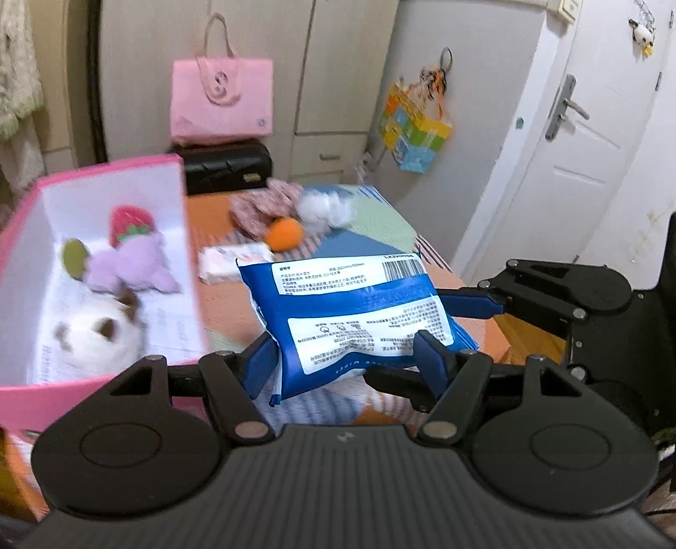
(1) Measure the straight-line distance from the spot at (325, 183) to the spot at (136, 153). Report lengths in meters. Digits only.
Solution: 0.802
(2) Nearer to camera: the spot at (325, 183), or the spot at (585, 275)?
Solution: spot at (585, 275)
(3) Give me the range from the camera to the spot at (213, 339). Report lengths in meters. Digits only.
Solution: 0.295
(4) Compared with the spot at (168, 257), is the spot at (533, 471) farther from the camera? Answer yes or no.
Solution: No
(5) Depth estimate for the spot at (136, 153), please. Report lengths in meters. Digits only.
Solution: 0.870
